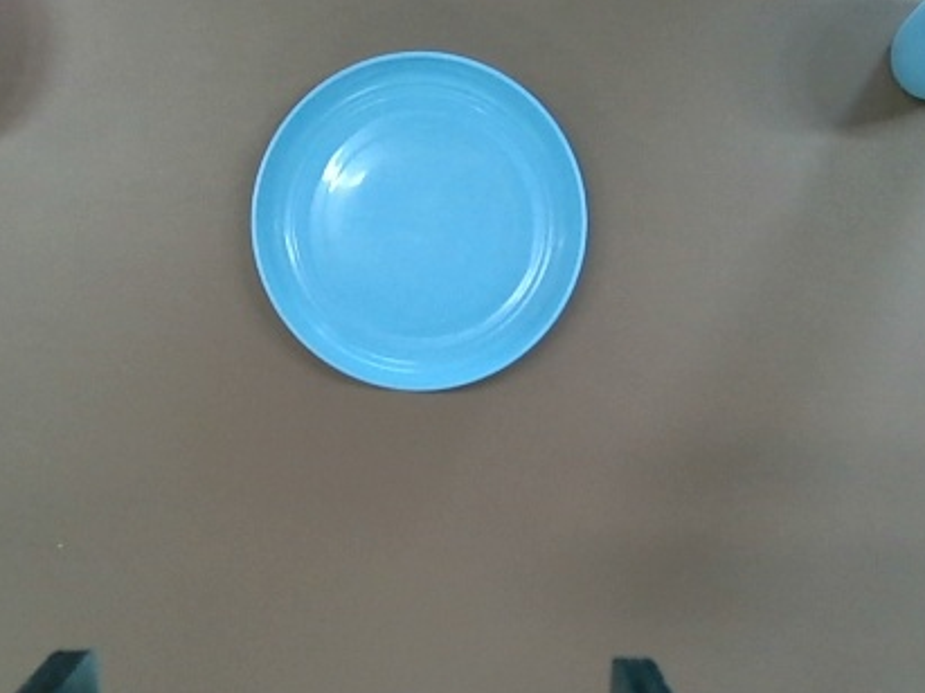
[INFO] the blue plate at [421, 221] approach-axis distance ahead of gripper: 0.387 m
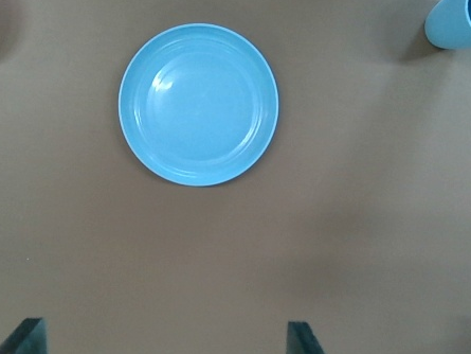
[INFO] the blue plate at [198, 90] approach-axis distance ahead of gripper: 0.381 m
